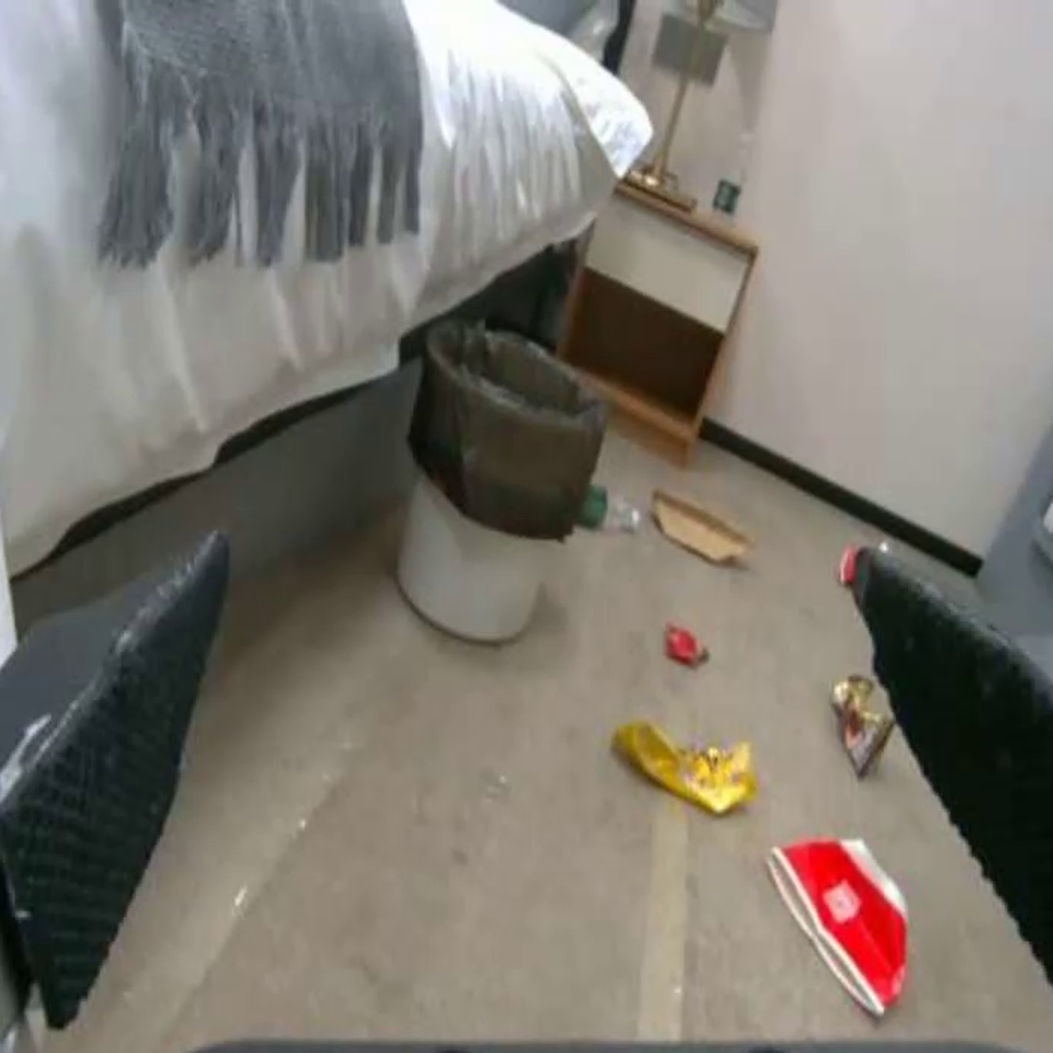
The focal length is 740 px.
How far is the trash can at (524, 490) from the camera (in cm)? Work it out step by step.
Physical size ≈ 20.2 cm
Endpoints: (422, 473), (583, 501)
Size in pixels = √((583 - 422)² + (501 - 473)²) = 163 px
Depth = focal length × physical size / size in pixels = 740 × 20.2 / 163 = 91.7 cm
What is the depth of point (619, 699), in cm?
99.1
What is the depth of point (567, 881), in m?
0.72
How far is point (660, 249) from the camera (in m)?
1.68
